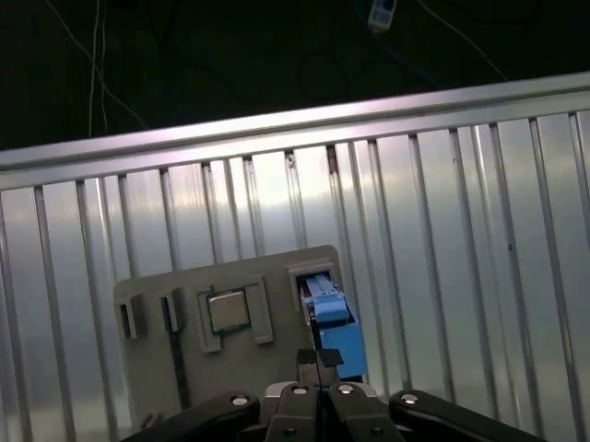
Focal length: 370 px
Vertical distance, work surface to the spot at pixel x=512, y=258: 0 mm
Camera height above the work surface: 348 mm
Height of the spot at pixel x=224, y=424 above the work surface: 246 mm
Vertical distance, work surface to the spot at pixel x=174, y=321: 31 mm
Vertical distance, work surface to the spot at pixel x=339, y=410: 246 mm
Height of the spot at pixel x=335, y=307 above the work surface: 160 mm
